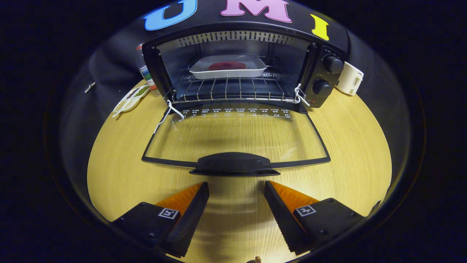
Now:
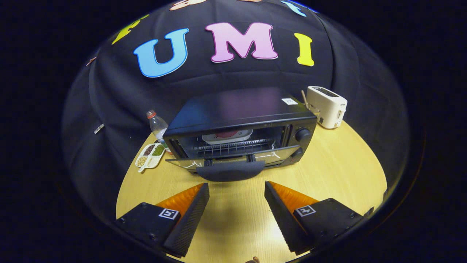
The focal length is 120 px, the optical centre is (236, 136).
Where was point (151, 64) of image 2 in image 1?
out of view
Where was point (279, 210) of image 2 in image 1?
on the gripper
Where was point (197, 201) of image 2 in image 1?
on the gripper
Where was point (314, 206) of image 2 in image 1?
on the gripper
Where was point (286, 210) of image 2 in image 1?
on the gripper
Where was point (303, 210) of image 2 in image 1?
on the gripper
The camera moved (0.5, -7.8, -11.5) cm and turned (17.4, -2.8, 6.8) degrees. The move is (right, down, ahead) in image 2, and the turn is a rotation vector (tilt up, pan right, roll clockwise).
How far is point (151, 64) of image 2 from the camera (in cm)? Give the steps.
Match in image 1: out of view, so can't triangulate
Depth ~ 43.9 cm
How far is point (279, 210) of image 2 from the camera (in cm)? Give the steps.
Match in image 1: it moves with the camera, so can't triangulate
Depth ~ 8.6 cm
